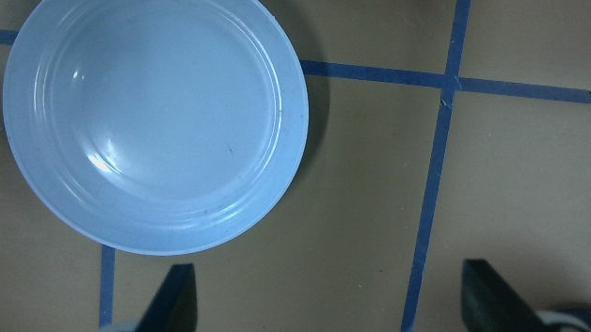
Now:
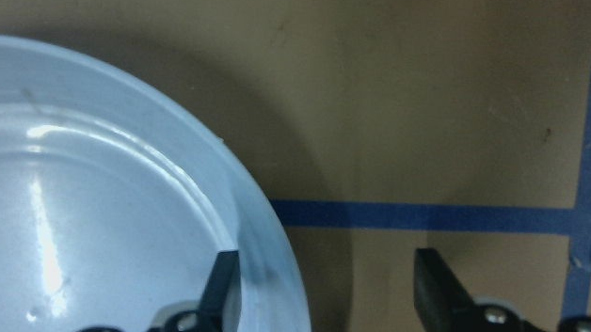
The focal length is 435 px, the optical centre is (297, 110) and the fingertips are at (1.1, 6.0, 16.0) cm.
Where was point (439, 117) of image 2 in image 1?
[378, 21]
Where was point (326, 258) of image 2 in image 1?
[316, 91]
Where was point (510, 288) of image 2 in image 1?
[409, 114]
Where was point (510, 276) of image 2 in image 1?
[410, 108]
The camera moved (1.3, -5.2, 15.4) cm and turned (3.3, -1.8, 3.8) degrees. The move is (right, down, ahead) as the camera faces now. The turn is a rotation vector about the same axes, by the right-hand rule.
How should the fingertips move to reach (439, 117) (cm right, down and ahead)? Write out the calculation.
Match in image 1: (378, 21)
Lens distortion: small
With the camera's turn undone = (378, 21) rotated by (-3.3, 1.8, -3.8) degrees = (386, 41)
Parallax in y = 41 - 117 = -76 px
Pixels from centre = 41 - 110 = -69 px
Depth = (focal length * move down - pixels from centre * move ahead) / parallax = (435 * (-5.2) - (-69) * 15.4) / (-76) = (-2262 - (-1062.6)) / (-76) = -1199.4 / (-76) = 15.8 cm
Right of the camera = (x - centre x) * depth / focal length = (439 - 297) * 15.8 / 435 = 5.2 cm
Down from the camera = (y - centre y) * depth / focal length = (117 - 110) * 15.8 / 435 = 0.3 cm
Offset = (right, down, depth) - fingertips = (5.2, 0.3, 15.8) - (1.1, 6.0, 16.0) = (4.1, -5.7, -0.2) cm
Between the fingers? no
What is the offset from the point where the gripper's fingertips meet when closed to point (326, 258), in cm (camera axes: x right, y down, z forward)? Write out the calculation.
Match in image 1: (316, 91)
Lens distortion: small
With the camera's turn undone = (316, 91) rotated by (-3.3, 1.8, -3.8) degrees = (329, 114)
Parallax in y = 114 - 258 = -144 px
Pixels from centre = 114 - 110 = 4 px
Depth = (focal length * move down - pixels from centre * move ahead) / parallax = (435 * (-5.2) - 4 * 15.4) / (-144) = (-2262 - 61.6) / (-144) = -2323.6 / (-144) = 16.1 cm
Right of the camera = (x - centre x) * depth / focal length = (326 - 297) * 16.1 / 435 = 1.1 cm
Down from the camera = (y - centre y) * depth / focal length = (258 - 110) * 16.1 / 435 = 5.5 cm
Offset = (right, down, depth) - fingertips = (1.1, 5.5, 16.1) - (1.1, 6.0, 16.0) = (0.0, -0.5, 0.1) cm
Between the fingers? yes
